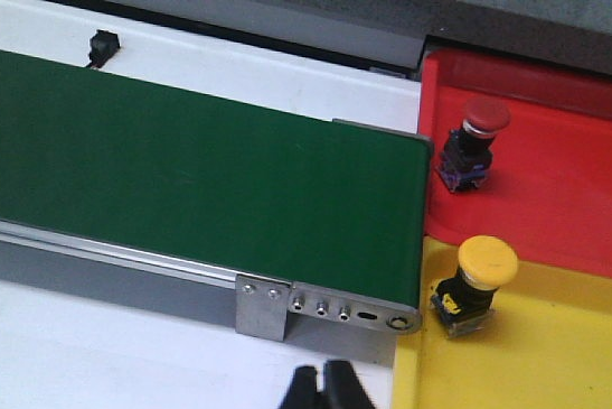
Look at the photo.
Operator: If the red button at <486, 112> were dragged vertically to the bottom of the photo, would the bottom-left quarter contain it?
a. no
b. yes
Robot: a
Operator: If the photo were rotated 360 degrees, which side would the red button at <486, 112> end up on, left or right?
a. left
b. right
Robot: b
